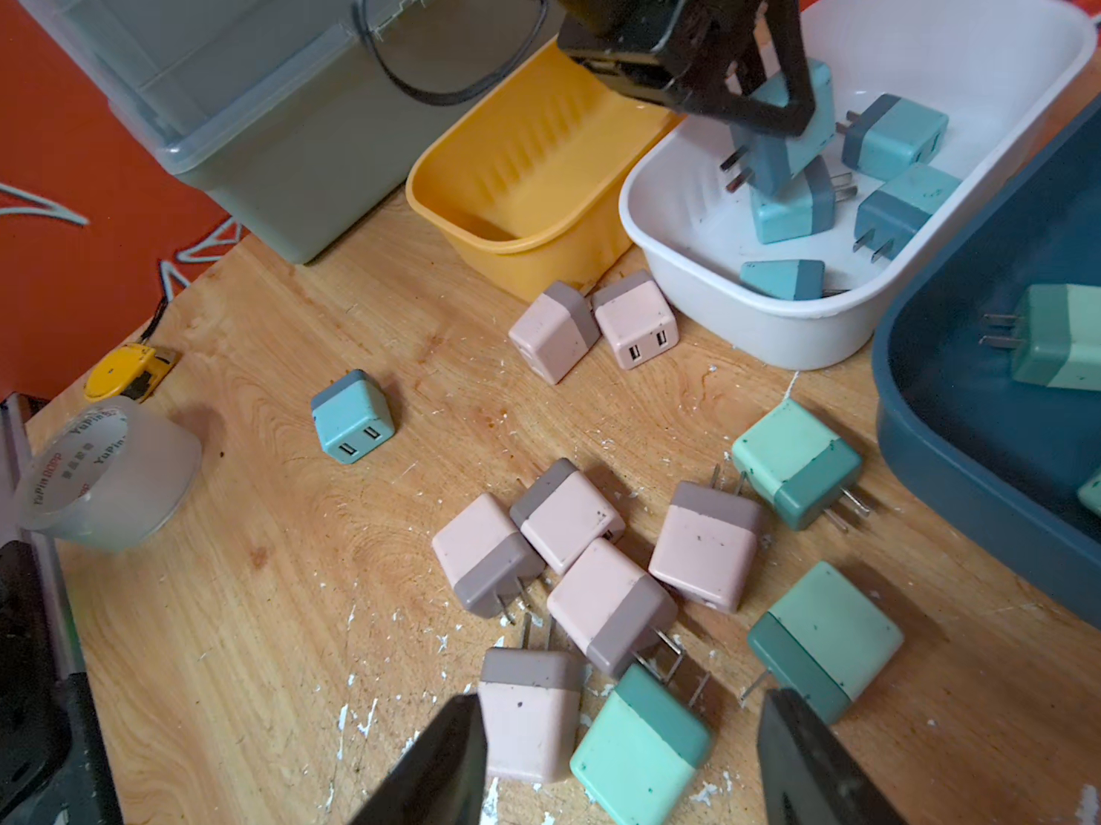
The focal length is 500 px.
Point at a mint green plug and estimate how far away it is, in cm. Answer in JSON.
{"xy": [644, 749], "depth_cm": 19.1}
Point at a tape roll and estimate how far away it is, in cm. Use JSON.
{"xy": [104, 487], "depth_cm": 32.7}
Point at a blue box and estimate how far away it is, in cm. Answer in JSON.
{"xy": [351, 415], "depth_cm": 32.1}
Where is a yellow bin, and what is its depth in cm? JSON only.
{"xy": [514, 183], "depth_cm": 42.7}
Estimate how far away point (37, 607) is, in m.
0.342
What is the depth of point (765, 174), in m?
0.271
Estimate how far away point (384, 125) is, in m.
0.445
